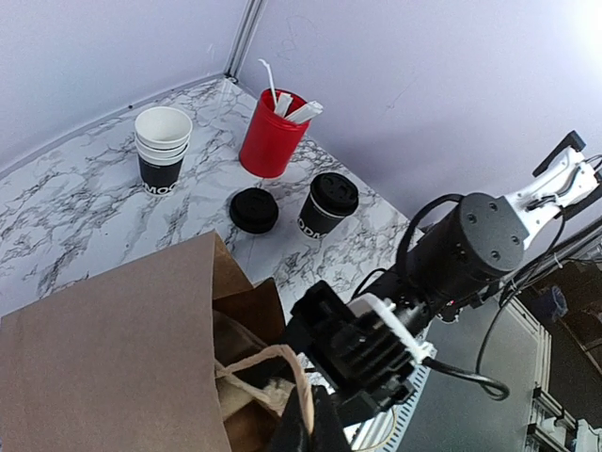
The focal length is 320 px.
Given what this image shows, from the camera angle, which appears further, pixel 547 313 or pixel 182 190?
pixel 547 313

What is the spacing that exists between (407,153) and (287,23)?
0.458m

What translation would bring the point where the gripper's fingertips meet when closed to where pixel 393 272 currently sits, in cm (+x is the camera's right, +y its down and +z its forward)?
(6.7, -2.2, 14.8)

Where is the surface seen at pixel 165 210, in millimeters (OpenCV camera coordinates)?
(-245, -37, 511)

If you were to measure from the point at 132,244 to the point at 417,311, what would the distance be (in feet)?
1.412

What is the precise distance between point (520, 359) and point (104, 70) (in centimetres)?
119.5

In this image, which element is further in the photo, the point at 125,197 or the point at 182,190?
the point at 182,190

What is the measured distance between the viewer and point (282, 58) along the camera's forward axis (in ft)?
2.517

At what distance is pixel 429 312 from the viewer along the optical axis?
22.6cm

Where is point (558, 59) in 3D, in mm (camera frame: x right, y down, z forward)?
(496, -339, 426)

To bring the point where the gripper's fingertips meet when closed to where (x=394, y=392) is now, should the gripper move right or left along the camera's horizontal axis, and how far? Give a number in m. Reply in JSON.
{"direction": "right", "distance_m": 0.056}

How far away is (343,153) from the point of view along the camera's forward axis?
83.7 cm

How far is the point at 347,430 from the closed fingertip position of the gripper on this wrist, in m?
0.422

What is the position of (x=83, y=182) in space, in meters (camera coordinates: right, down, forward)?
(-0.399, -0.089, 0.467)

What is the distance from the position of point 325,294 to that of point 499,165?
62.4cm

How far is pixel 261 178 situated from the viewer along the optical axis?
0.643 metres

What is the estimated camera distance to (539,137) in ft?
1.749

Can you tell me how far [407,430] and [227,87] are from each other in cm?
89.3

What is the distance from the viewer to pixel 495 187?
25.72 inches

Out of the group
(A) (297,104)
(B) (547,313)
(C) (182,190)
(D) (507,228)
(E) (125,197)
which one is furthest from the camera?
(B) (547,313)

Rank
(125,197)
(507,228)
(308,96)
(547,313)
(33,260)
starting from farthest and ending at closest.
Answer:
(547,313), (308,96), (125,197), (33,260), (507,228)

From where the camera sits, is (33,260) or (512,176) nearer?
(33,260)

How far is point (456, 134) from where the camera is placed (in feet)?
2.109

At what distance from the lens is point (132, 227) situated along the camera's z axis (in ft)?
1.533

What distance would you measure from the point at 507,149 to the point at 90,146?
0.873m

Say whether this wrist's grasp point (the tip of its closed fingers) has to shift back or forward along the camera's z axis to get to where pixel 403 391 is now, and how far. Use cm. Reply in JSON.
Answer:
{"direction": "forward", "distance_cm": 9.1}

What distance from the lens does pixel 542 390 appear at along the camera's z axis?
2.021ft
